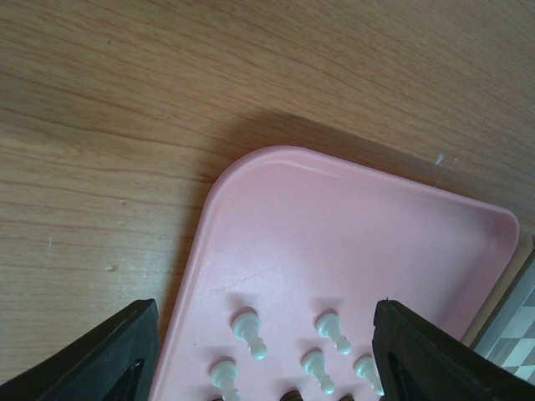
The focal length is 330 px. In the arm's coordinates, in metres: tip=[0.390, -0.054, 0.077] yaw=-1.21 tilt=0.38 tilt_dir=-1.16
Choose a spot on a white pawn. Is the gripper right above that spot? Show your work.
White pawn: at (328, 325)
Spot straight below the gripper: (216, 229)
Error right in the image: about 0.061 m
Error up in the image: about -0.074 m
Image right, in the arm's axes = (cos(yaw), sin(yaw)) = (cos(-1.21), sin(-1.21)) = (0.353, -0.936)
Image up, in the arm's axes = (-sin(yaw), cos(yaw)) = (0.936, 0.353)
Move = error right * image right + error up * image up = 0.061 * (0.353, -0.936) + (-0.074) * (0.936, 0.353) = (-0.048, -0.083) m
Goal = tip + move = (0.390, -0.054) + (-0.048, -0.083) = (0.342, -0.137) m
Length of the move = sqrt((-0.048)^2 + (-0.083)^2) = 0.096 m
Lined up (within 0.02 m)? 0.096 >= 0.02, so no
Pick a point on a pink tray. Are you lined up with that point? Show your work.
Pink tray: at (307, 233)
Spot straight below the gripper: (216, 229)
Error right in the image: about 0.047 m
Error up in the image: about -0.012 m
Image right, in the arm's axes = (cos(yaw), sin(yaw)) = (cos(-1.21), sin(-1.21)) = (0.353, -0.936)
Image up, in the arm's axes = (-sin(yaw), cos(yaw)) = (0.936, 0.353)
Move = error right * image right + error up * image up = 0.047 * (0.353, -0.936) + (-0.012) * (0.936, 0.353) = (0.005, -0.048) m
Goal = tip + move = (0.390, -0.054) + (0.005, -0.048) = (0.395, -0.102) m
Length of the move = sqrt(0.005^2 + (-0.048)^2) = 0.048 m
Lined up (within 0.02 m)? 0.048 >= 0.02, so no
